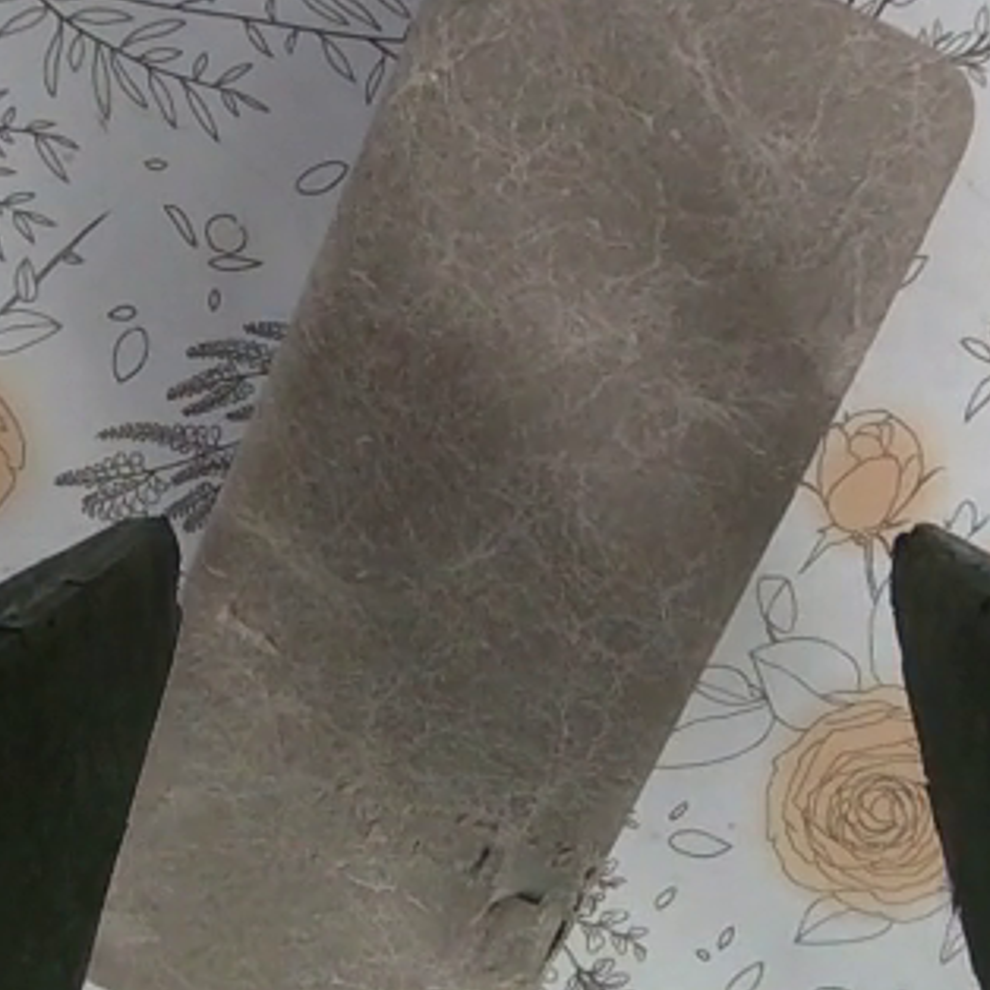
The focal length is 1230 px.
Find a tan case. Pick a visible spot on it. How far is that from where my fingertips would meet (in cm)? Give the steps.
Where the fingertips would meet: at (527, 553), depth ~ 14.9 cm
Tan case: at (572, 477), depth ~ 15.2 cm
Ahead = object depth - fingertip depth = 15.2 - 14.9 = 0.3 cm
Right of the fingertips ~ 0.5 cm
Down from the fingertips ~ -0.9 cm
Distance = sqrt(ahead**2 + right**2 + down**2) = sqrt(0.3**2 + 0.5**2 + (-0.9)**2) = 1.1 cm
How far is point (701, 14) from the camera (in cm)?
14.0
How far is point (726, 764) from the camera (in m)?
0.199
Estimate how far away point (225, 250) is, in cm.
18.2
